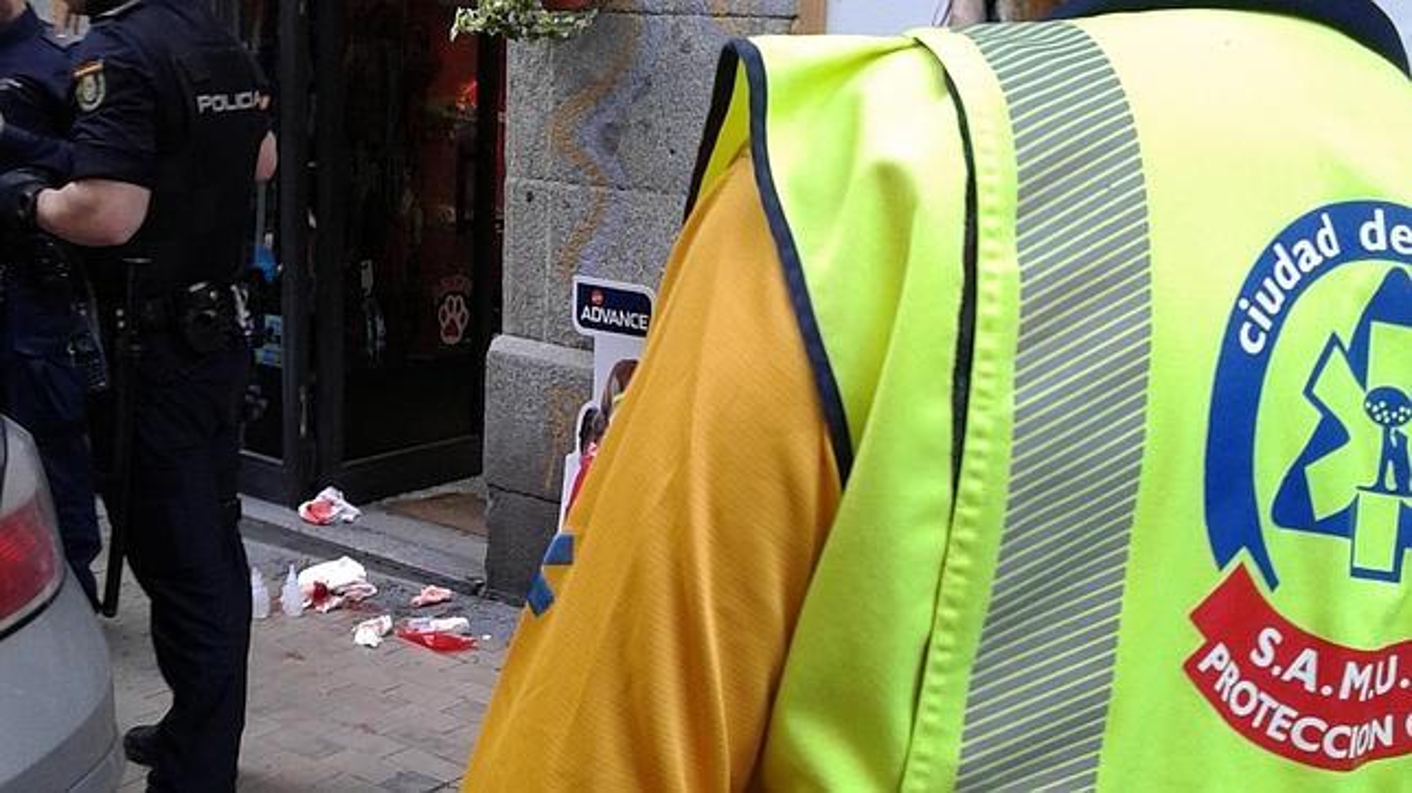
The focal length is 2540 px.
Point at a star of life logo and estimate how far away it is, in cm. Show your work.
Position in the image: (1312, 496)
Edges: (1303, 763), (1329, 207)
Size in pixels = sqrt((1329 - 1303)**2 + (763 - 207)**2) = 557 px
Real size ~ 25.7 cm
Depth = focal length * real size / size in pixels = 2540 * 25.7 / 557 = 117.2 cm
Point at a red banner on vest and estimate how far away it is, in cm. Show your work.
Position in the image: (1299, 684)
Edges: (1191, 618), (1410, 743)
Size in pixels = sqrt((1410 - 1191)**2 + (743 - 618)**2) = 252 px
Real size ~ 11.6 cm
Depth = focal length * real size / size in pixels = 2540 * 11.6 / 252 = 116.9 cm
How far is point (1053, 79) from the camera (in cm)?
117.0
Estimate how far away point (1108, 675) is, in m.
1.154
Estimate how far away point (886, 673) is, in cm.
114.3
